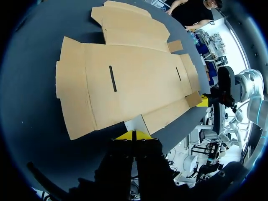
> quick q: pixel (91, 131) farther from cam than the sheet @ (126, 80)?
No.
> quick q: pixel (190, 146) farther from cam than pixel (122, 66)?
Yes.
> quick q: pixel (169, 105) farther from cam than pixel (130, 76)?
Yes.
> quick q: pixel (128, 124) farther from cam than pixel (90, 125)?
Yes.
